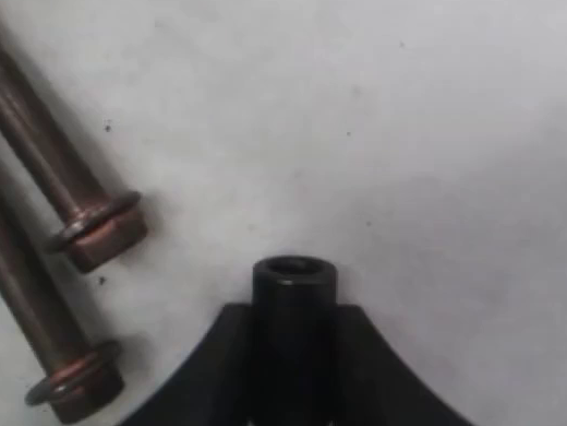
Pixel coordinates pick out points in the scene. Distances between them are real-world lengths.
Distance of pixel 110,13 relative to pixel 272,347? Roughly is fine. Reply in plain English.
That's roughly 7 cm.

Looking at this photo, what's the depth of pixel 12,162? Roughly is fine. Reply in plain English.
Roughly 11 cm.

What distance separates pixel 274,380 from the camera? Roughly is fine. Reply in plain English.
Depth: 11 cm.

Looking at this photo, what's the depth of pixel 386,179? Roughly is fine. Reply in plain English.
Depth: 12 cm.

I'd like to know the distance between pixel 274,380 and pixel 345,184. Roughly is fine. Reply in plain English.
Just about 4 cm.

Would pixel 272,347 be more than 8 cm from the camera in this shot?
yes

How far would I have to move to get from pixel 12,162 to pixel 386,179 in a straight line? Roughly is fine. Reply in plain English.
Approximately 8 cm.

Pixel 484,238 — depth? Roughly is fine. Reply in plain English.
Somewhere near 12 cm.

